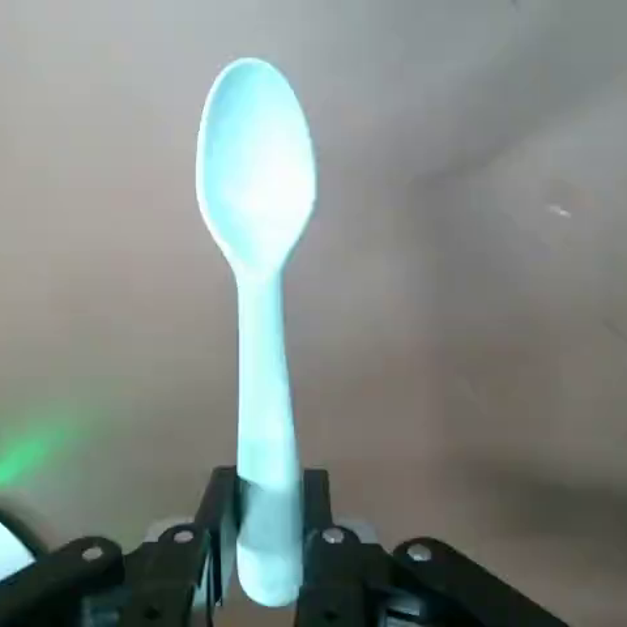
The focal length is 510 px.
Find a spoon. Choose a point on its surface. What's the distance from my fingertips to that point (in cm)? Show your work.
Where the fingertips would meet: at (273, 492), depth ≈ 15.6 cm
Spoon: at (254, 166), depth ≈ 14.0 cm
Forward = object depth - fingertip depth = 14.0 - 15.6 = -1.6 cm
Right of the fingertips ≈ -0.4 cm
Down from the fingertips ≈ -9.6 cm
Total distance = √(forward² + right² + down²) = √((-1.6)² + (-0.4)² + (-9.6)²) = 9.7 cm
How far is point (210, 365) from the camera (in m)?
0.292
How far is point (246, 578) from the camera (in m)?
0.138
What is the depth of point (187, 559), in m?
0.100
